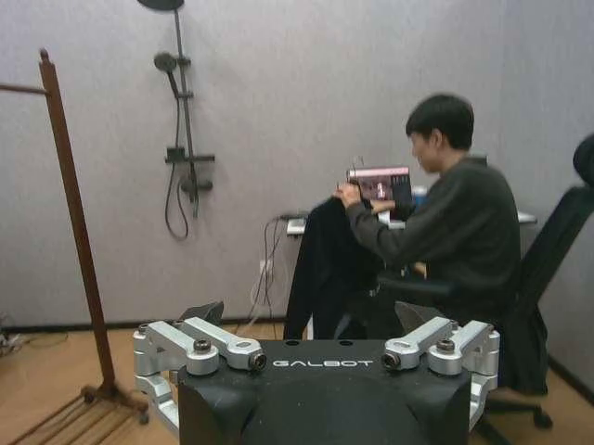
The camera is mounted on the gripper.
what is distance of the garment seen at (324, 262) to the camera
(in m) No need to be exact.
Roughly 1.28 m.
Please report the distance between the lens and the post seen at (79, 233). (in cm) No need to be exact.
Roughly 143 cm.
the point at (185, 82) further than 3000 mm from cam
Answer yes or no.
No.
